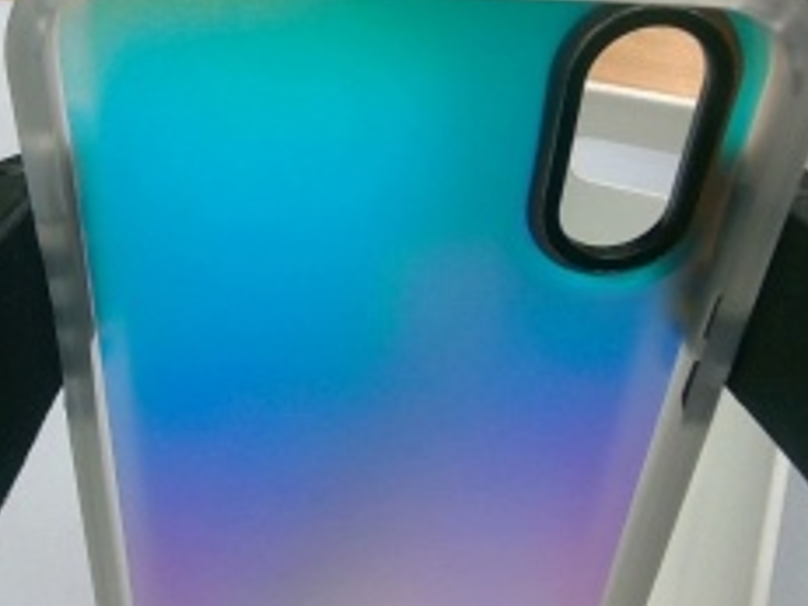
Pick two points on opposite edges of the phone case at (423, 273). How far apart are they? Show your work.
Physical size ≈ 7.9 cm
Endpoints: (47, 273), (764, 273)
Apparent size = 764 − 47 = 717 px
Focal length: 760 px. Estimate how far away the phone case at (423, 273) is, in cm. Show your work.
Depth = focal length × physical size ÷ apparent size = 760 × 7.9 ÷ 717 = 8.4 cm
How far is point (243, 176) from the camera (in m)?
0.081
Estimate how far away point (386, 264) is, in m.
0.085
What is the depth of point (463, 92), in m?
0.076
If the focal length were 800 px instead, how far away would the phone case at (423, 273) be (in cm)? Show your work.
Depth = focal length × physical size ÷ apparent size = 800 × 7.9 ÷ 717 = 8.8 cm
